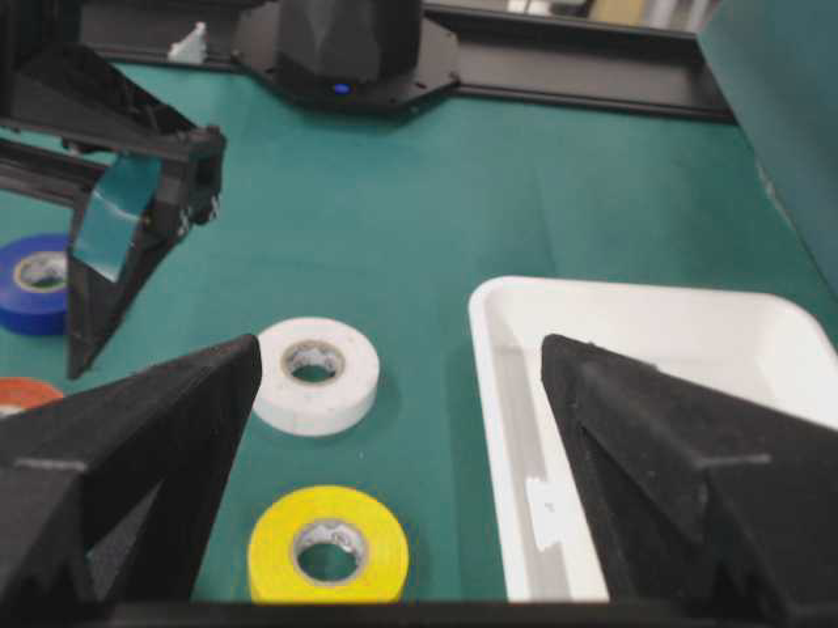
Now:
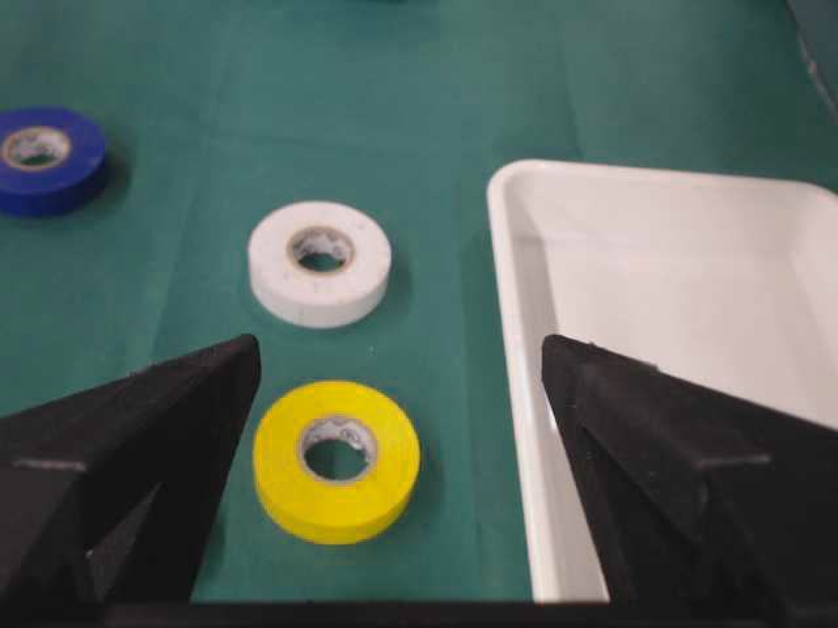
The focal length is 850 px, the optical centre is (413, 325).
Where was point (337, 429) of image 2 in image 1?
[328, 533]
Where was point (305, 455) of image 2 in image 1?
[298, 559]
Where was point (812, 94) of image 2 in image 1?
[770, 213]
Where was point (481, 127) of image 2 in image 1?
[462, 247]
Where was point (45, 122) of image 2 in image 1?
[54, 247]
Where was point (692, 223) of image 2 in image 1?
[662, 332]
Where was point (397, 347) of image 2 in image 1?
[386, 453]
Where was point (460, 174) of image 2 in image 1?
[443, 291]
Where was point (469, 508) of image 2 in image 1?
hidden
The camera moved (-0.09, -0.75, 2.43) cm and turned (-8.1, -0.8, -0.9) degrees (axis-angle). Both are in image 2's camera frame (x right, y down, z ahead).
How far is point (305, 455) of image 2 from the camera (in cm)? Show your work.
Same point in image 1: (298, 559)
Lens distortion: small
With the camera's turn undone = (298, 559) rotated by (8.1, 0.8, 0.9) degrees = (310, 432)
Shift in y = 432 - 455 = -23 px
Pixels from centre = 432 - 325 = 107 px
Depth = (focal length * move down - pixels from centre * move ahead) / shift = (850 * (-0.75) - 107 * 2.43) / (-23) = (-637.5 - 260.01) / (-23) = -897.51 / (-23) = 39.0 cm
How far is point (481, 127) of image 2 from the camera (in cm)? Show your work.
Same point in image 1: (462, 247)
Lens distortion: small
With the camera's turn undone = (462, 247) rotated by (8.1, 0.8, 0.9) degrees = (477, 124)
Shift in x = 477 - 481 = -4 px, too small to triangulate
Depth ≈ 55.2 cm
